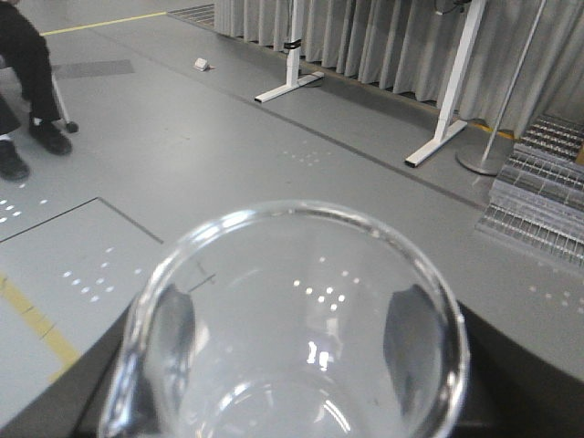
Which is at less depth: the spot at [47, 102] or the spot at [140, 246]?
spot at [140, 246]
The spot at [333, 85]: less than 20 ft from camera?
yes
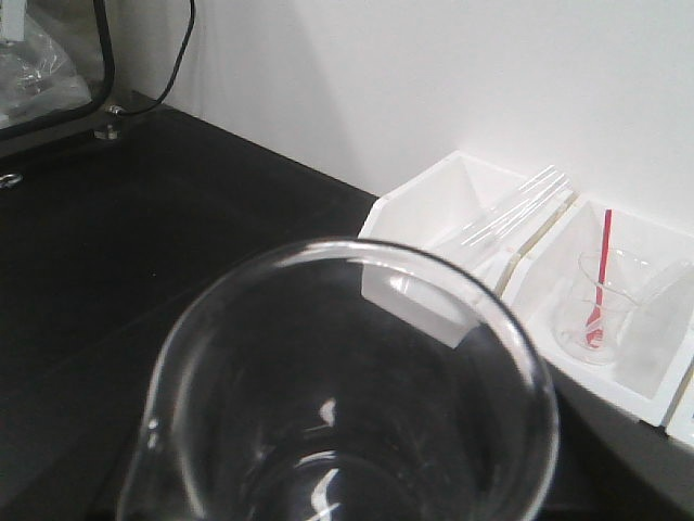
Which is at less depth: the spot at [664, 481] or the pour spout at [347, 424]?
spot at [664, 481]
The spot at [390, 230]: less than 1 ft from camera?
no
